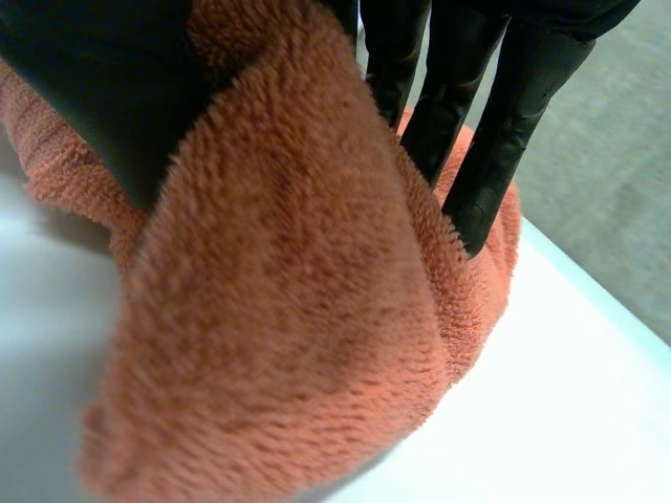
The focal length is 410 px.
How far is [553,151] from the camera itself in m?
0.62

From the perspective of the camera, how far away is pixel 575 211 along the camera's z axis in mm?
596

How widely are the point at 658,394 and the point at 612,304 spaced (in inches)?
8.83

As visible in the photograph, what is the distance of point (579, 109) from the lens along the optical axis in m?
0.59

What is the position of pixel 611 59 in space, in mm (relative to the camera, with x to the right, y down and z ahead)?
(390, -263, 569)

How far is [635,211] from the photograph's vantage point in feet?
1.80

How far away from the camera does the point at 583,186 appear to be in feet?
1.94

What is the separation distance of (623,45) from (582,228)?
0.26m

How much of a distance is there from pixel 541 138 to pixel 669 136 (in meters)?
0.15

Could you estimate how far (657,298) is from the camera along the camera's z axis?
0.53 meters

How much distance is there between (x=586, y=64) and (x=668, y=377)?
444mm

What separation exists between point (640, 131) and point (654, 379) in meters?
0.37

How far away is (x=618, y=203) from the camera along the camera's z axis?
1.842 ft

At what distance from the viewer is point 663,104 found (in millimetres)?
532

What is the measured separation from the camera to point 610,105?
569 millimetres

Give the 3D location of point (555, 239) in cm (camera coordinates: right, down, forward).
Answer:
(33.3, -1.3, 61.2)

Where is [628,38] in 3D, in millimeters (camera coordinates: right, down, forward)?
(404, -286, 557)
